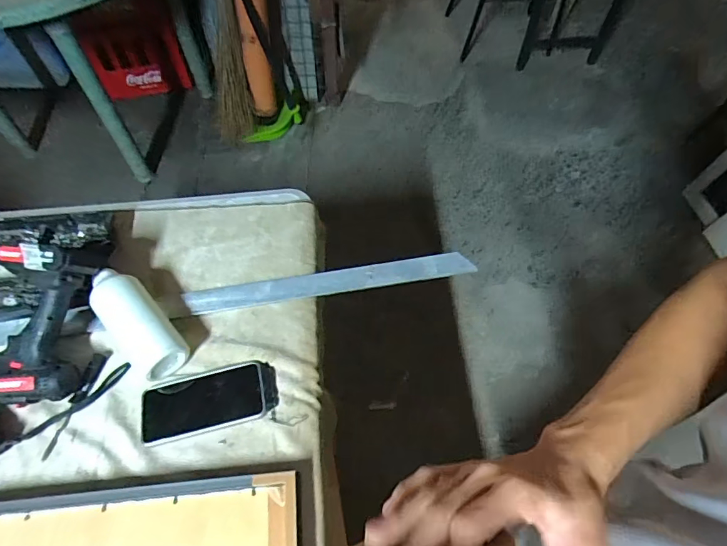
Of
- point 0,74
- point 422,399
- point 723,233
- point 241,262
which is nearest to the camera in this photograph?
point 241,262

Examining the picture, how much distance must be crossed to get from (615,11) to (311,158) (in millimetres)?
1489

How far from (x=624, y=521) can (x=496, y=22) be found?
6.588ft

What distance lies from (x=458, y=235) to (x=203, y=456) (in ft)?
3.979

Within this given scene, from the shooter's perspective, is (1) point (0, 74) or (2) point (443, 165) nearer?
(2) point (443, 165)

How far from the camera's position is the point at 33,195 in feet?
5.968

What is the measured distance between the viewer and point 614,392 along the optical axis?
333mm

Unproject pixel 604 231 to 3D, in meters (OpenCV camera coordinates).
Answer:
(0.834, -0.142, 1.587)

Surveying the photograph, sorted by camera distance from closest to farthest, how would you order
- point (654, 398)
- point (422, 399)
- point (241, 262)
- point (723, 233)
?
1. point (654, 398)
2. point (241, 262)
3. point (422, 399)
4. point (723, 233)

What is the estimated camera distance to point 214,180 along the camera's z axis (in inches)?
72.41

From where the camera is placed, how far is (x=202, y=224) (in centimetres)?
76.0

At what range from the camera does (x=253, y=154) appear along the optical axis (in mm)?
1868

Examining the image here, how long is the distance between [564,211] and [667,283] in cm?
39.6

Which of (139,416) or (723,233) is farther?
(723,233)

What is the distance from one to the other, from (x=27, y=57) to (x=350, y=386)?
6.538 feet

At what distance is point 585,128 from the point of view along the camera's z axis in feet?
5.998

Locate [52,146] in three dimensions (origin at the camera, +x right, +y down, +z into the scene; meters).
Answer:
(-1.219, -0.495, 1.801)

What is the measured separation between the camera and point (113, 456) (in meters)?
0.570

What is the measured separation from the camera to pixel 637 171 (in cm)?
170.2

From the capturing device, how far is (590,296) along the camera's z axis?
1461 millimetres

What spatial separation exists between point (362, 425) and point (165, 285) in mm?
764

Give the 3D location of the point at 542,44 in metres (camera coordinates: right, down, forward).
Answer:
(0.785, -0.998, 2.009)

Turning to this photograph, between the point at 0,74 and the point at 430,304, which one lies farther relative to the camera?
the point at 0,74
